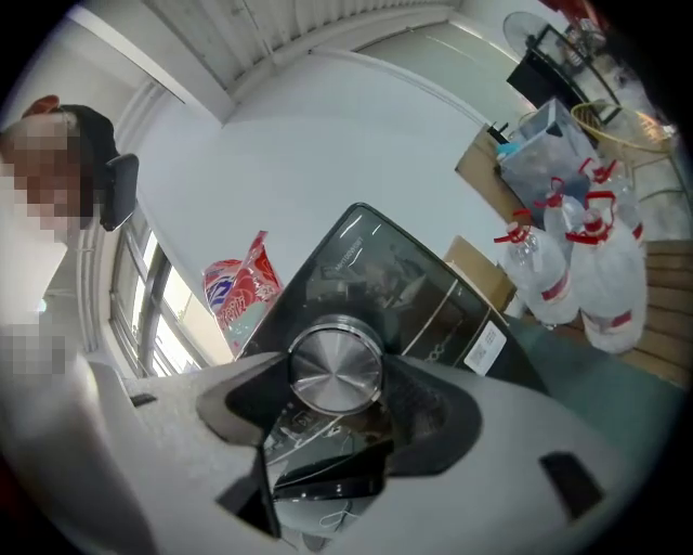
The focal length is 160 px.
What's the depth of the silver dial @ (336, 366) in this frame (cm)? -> 8.9 cm
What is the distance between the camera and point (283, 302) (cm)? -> 12.2 cm
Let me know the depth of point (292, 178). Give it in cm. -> 85.7 cm
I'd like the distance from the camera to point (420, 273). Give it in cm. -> 11.4 cm
